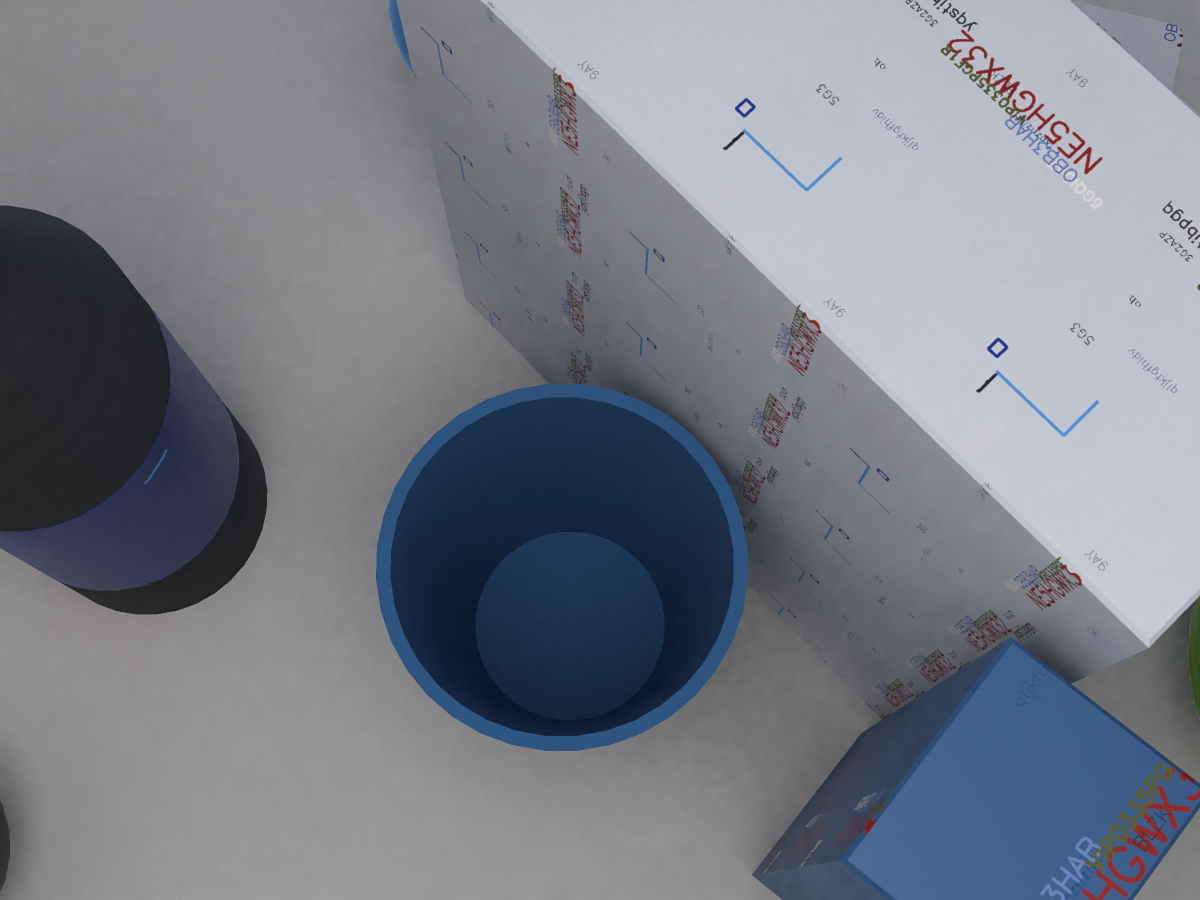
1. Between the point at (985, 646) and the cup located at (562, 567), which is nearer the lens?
point at (985, 646)
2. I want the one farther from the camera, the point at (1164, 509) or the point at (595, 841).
point at (595, 841)
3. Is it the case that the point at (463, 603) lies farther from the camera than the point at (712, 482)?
Yes.
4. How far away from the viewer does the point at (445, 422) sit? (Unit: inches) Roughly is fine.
20
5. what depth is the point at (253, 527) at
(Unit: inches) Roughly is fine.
19
